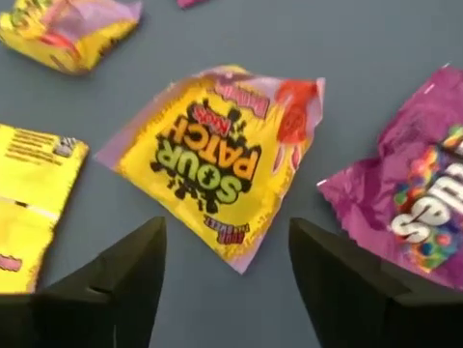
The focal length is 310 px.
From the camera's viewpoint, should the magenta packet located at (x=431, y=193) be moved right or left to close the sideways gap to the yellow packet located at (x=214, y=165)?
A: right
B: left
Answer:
B: left
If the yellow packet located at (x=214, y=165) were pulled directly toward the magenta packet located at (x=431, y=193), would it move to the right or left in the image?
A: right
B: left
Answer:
A: right
